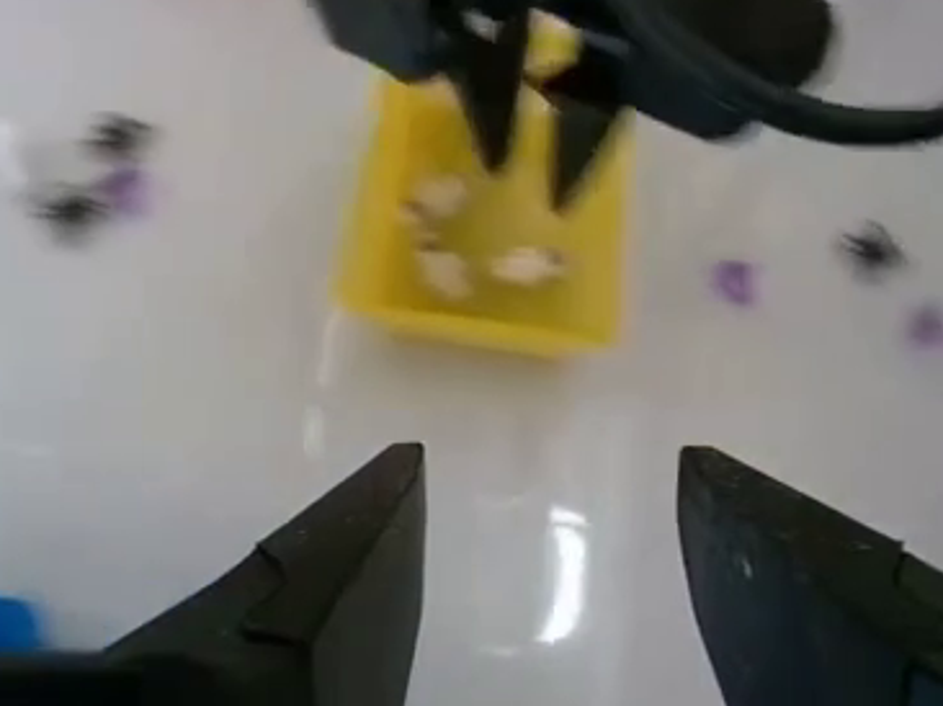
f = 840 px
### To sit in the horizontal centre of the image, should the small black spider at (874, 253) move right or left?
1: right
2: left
2

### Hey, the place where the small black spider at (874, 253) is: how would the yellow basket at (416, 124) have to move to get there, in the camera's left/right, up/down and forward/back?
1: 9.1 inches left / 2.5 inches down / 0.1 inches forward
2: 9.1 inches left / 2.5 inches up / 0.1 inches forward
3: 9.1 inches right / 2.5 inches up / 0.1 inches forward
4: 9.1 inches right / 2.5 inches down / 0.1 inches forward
4

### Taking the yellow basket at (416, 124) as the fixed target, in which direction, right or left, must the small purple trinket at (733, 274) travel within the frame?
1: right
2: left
2

